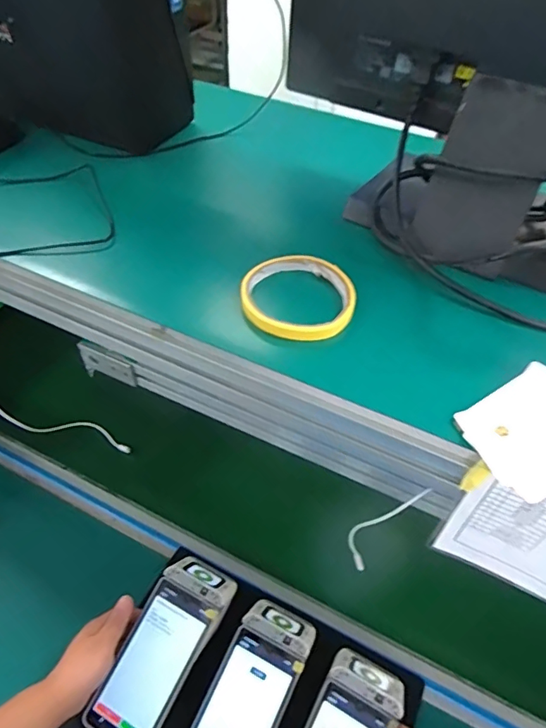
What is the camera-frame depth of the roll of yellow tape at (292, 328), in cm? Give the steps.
Edge pixels: (239, 298), (356, 298)
True span across the view ≈ 9.0 cm
Span in pixels = 356 − 239 = 117 px
Focal length ≈ 490 px
Distance = focal length × true span ÷ span in pixels = 490 × 9.0 ÷ 117 = 37.7 cm
